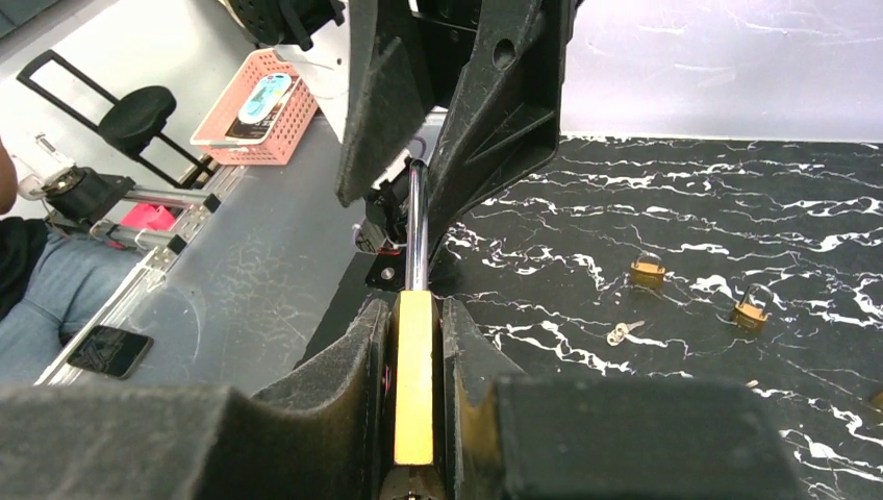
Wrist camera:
Input: Determine whether the brass padlock near (648, 271) is narrower than 3 in.
Output: Yes
Input: For this image, determine the depth of the brass padlock near (648, 271). Give it in inches. No need to be exact.
Output: 21 in
Input: How far from the brass padlock near (648, 271) is the small key near (617, 335), in inches? No need to be exact.
Output: 3 in
